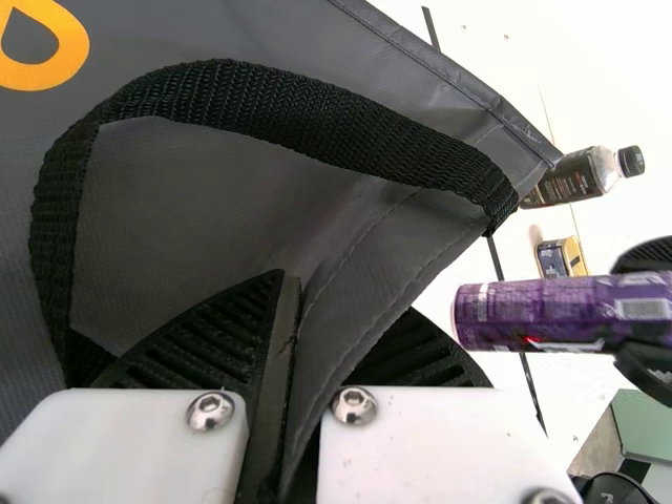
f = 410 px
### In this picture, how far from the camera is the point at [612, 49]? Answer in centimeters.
Looks like 67.5 cm.

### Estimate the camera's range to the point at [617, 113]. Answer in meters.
Its depth is about 0.689 m.

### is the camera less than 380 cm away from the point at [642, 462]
Yes.

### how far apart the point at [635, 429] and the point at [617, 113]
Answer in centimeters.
approx 212.0 cm

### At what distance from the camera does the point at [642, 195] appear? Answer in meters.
0.696 m.

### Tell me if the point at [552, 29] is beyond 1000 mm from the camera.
No.

